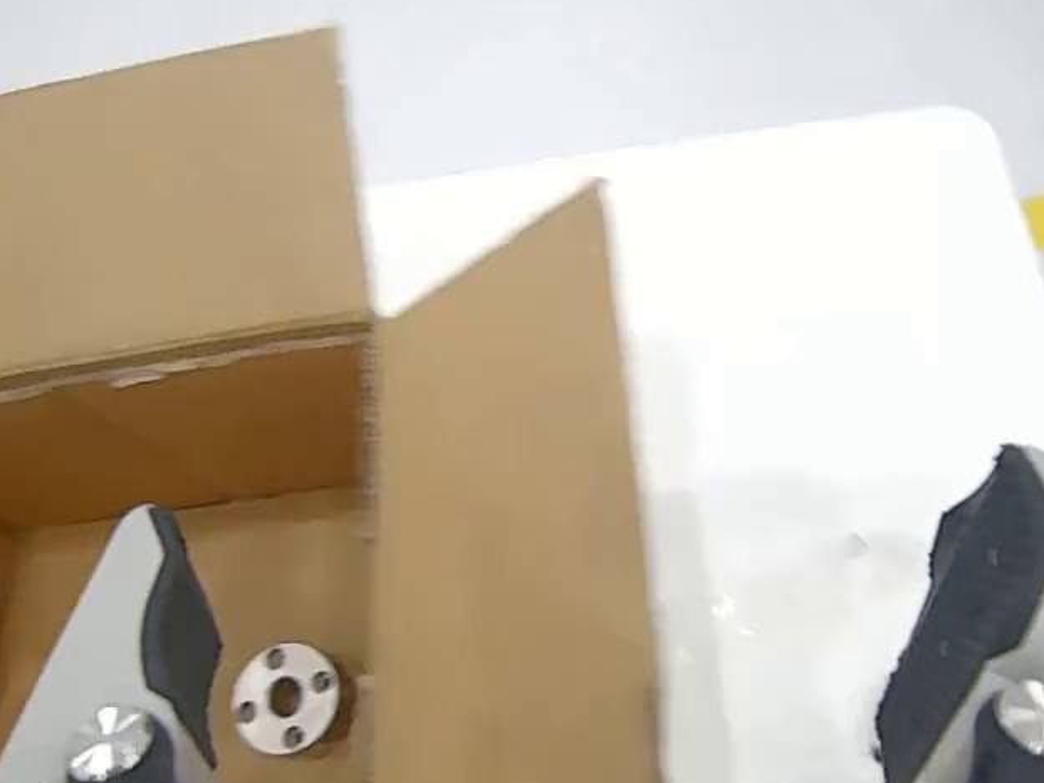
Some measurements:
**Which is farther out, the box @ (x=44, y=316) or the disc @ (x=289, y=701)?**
The disc.

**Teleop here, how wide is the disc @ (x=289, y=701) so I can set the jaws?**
Close to 58 millimeters.

